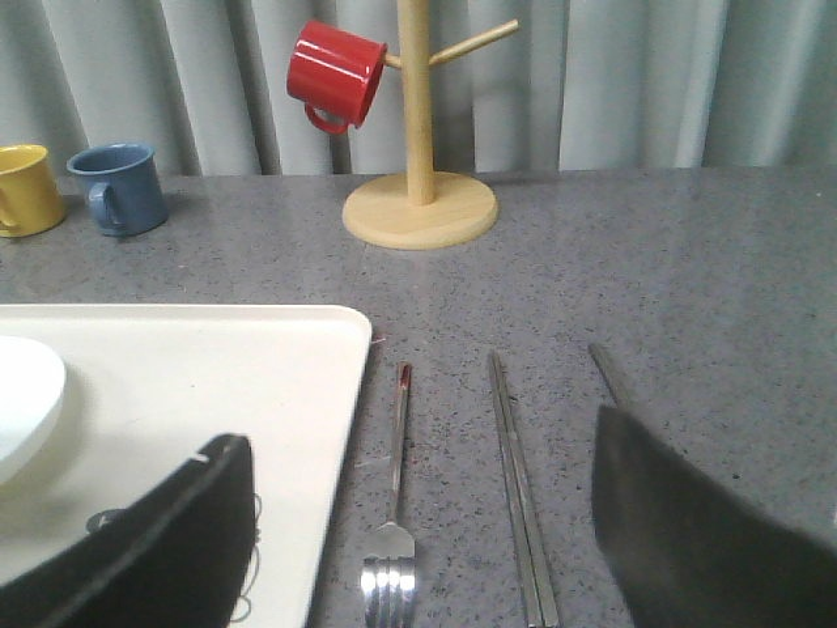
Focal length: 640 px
<question>How would the gripper need to translate, in its own coordinates, for its tips to touch the fork near column 387, row 575? I need it in inches.</question>
<answer>left: 0.6 inches, then down: 6.0 inches, then forward: 5.4 inches</answer>
<question>Hey, is the round white plate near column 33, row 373 within 30 inches of your fingertips right now?</question>
<answer>yes</answer>
